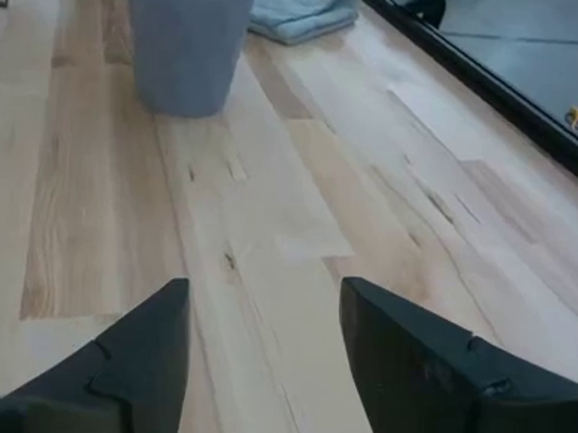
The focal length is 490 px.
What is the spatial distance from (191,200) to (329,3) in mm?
385

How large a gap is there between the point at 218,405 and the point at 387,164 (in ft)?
0.758

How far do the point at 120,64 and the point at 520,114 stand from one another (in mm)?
362

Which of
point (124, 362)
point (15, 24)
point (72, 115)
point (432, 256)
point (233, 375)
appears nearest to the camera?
point (124, 362)

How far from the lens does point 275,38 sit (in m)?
0.506

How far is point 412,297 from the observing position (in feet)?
0.885

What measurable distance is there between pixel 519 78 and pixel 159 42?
308.8cm

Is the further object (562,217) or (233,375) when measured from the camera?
(562,217)

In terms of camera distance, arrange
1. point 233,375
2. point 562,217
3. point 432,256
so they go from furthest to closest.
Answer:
point 562,217 → point 432,256 → point 233,375

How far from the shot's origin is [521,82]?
295.7 centimetres

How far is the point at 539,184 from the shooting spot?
15.54 inches

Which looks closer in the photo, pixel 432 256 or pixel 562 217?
pixel 432 256

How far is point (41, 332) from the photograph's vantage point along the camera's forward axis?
0.198 metres

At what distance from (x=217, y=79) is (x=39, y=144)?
0.430 feet

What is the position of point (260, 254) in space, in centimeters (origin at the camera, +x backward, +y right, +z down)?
(-26.6, -1.6, 2.1)

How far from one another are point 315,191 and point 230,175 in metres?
0.057

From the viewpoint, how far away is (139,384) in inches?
2.45

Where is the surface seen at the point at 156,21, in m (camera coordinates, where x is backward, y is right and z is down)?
(-0.303, -0.086, -0.126)

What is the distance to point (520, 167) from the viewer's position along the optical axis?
16.11 inches

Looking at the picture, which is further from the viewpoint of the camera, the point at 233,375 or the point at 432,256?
the point at 432,256

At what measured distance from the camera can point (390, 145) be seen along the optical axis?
0.392 m

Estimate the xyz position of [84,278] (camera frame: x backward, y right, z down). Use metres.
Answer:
(-0.225, -0.100, 0.030)

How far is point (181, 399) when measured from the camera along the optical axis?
9.1 cm
